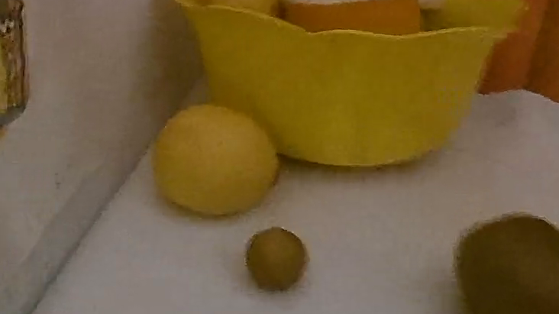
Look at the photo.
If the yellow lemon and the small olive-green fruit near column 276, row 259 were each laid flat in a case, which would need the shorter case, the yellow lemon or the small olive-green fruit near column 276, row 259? the small olive-green fruit
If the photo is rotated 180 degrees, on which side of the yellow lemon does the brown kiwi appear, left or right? left
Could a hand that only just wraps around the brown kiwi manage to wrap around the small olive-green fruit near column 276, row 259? yes
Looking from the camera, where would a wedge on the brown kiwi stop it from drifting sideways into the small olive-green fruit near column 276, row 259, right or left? left
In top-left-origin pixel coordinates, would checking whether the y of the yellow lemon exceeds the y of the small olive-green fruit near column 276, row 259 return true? no
